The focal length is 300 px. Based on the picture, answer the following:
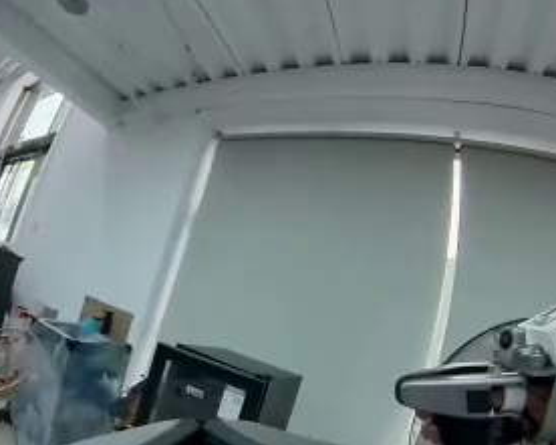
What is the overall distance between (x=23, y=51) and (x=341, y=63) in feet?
7.636

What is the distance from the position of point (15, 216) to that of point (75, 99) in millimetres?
2485

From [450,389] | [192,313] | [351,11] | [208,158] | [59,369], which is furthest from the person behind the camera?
[208,158]

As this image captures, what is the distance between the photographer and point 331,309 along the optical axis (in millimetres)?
1729

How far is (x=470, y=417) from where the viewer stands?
0.656 feet

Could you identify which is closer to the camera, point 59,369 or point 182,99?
point 59,369

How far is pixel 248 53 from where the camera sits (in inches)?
79.33

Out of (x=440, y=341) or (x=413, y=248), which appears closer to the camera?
(x=440, y=341)

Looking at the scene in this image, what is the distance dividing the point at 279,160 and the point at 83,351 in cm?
180.3

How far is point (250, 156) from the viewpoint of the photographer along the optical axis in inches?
90.35

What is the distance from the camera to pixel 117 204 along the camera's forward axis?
2.325 meters

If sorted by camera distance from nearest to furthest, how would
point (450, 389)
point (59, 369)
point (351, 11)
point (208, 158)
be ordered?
point (450, 389), point (59, 369), point (351, 11), point (208, 158)

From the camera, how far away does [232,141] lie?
7.885 ft

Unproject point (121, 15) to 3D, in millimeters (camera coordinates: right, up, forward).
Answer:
(-969, 1461, 1725)

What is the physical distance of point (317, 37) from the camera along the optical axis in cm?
180.3

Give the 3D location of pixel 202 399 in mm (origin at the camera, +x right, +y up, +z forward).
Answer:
(-213, -538, 801)

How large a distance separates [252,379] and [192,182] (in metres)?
1.716

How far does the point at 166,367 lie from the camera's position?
860mm

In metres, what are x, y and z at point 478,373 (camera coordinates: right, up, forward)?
(0.171, -0.116, 0.220)

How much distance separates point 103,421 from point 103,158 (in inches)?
92.33

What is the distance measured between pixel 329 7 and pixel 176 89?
1.443 metres

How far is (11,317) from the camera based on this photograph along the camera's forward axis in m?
2.102

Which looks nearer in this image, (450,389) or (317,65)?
(450,389)
